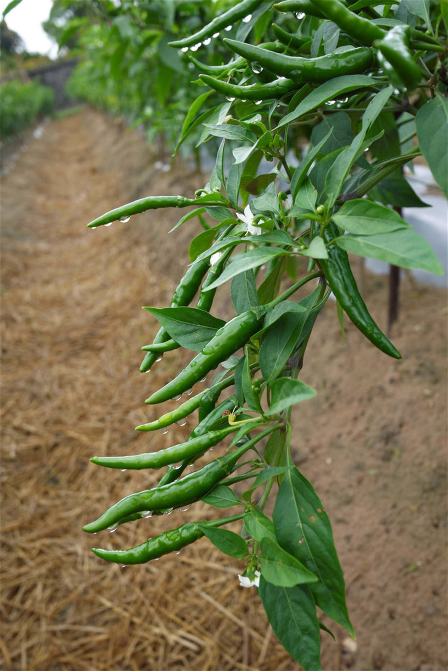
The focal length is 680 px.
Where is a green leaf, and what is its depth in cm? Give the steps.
Location: (311, 543)
Edge pixels: (285, 474), (351, 634)
Span in the image = √((351 − 285)² + (634 − 474)²) = 173 px
Physical span ≈ 9.3 cm
Depth = focal length × physical span ÷ span in the image = 680 × 9.3 ÷ 173 = 36.6 cm
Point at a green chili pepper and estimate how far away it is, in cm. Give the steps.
Location: (175, 490)
Edge pixels: (84, 530), (277, 426)
Span in the image = √((277 − 84)² + (530 − 426)²) = 219 px
Physical span ≈ 12.6 cm
Depth = focal length × physical span ÷ span in the image = 680 × 12.6 ÷ 219 = 39.1 cm
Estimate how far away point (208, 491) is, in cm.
39.8
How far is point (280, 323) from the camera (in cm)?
39.0
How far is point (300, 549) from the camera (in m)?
0.36
